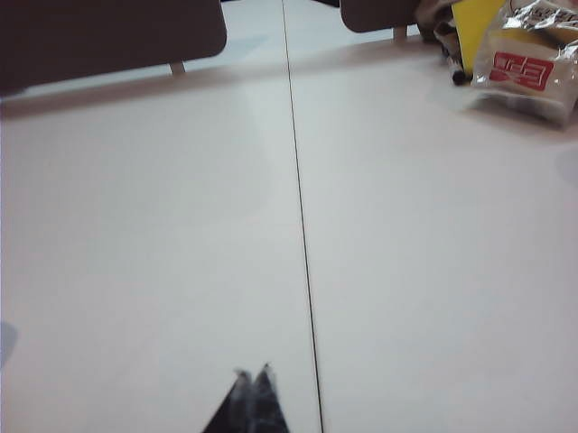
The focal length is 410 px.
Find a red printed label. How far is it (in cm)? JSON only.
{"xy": [530, 72], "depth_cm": 40.4}
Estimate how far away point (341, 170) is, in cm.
40.0
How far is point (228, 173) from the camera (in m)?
0.427
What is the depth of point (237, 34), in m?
0.940
